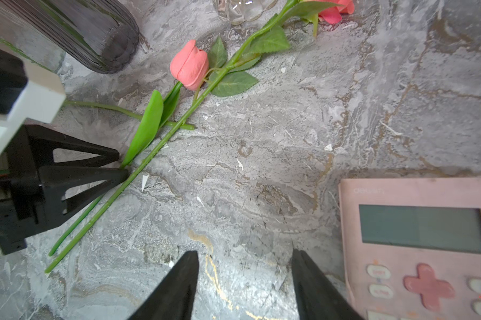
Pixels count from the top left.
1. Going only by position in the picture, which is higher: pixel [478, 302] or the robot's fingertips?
The robot's fingertips are higher in the picture.
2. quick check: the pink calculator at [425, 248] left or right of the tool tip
Right, as far as I can tell.
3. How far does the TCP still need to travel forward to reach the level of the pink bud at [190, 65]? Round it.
The pink bud at [190, 65]: 15 cm.
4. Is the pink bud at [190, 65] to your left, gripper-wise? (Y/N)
Y.
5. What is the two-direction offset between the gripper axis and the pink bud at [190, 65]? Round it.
It's 6 cm left and 8 cm up.
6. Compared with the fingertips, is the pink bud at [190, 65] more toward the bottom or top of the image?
The pink bud at [190, 65] is closer to the top edge than the fingertips.
